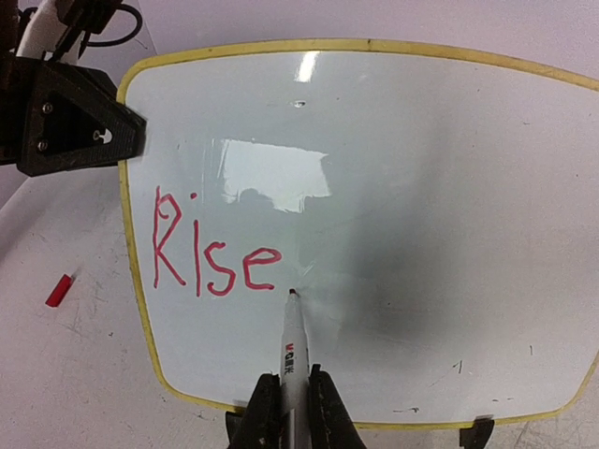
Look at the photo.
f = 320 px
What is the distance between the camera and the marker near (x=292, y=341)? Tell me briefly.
The marker near (x=292, y=341) sits 10.7 centimeters from the camera.
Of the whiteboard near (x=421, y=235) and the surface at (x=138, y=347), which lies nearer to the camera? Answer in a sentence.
Of the whiteboard near (x=421, y=235) and the surface at (x=138, y=347), the one in front from the camera's view is the whiteboard near (x=421, y=235).
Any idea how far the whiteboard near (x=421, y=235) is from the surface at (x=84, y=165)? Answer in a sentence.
A string stretched from the whiteboard near (x=421, y=235) to the surface at (x=84, y=165) would measure 16.6 centimeters.
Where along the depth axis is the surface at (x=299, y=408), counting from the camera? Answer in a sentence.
Looking through the camera, the surface at (x=299, y=408) is about 7.7 centimeters away.
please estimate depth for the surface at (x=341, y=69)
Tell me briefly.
The depth of the surface at (x=341, y=69) is 12.0 centimeters.
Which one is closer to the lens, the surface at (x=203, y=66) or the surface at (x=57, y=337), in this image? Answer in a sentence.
Weighing the surface at (x=203, y=66) against the surface at (x=57, y=337) for camera distance, the nearer is the surface at (x=203, y=66).
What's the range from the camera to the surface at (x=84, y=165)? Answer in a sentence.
Measured from the camera, the surface at (x=84, y=165) is 14.0 centimeters away.
